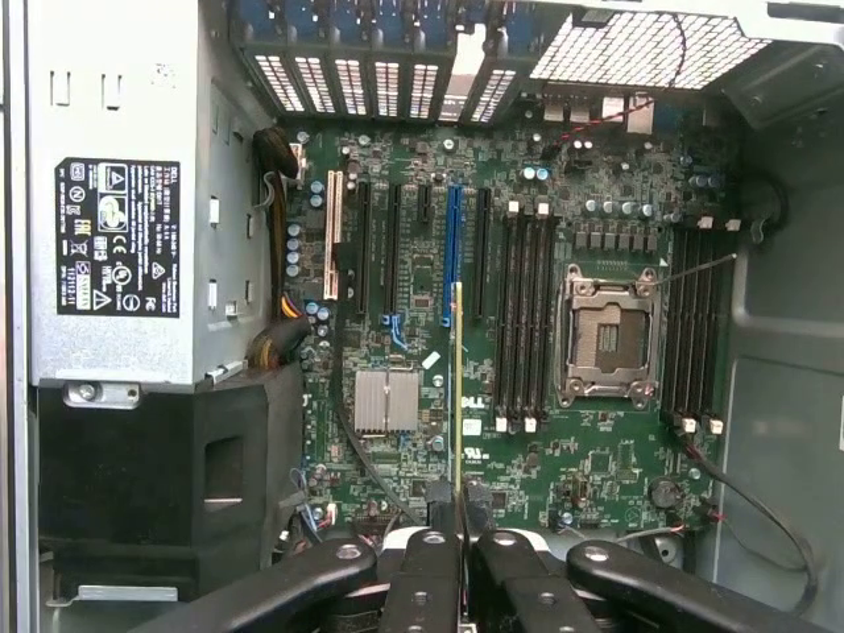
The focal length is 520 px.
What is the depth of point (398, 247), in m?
0.353
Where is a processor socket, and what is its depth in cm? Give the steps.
Pixel: (608, 319)
Opposite edges: (604, 396), (610, 280)
Size in pixels = √((610 - 604)² + (396 - 280)²) = 116 px
Physical size ≈ 8.3 cm
Depth = focal length · physical size / size in pixels = 520 · 8.3 / 116 = 37.2 cm
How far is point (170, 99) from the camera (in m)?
0.209
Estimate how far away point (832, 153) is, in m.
0.295
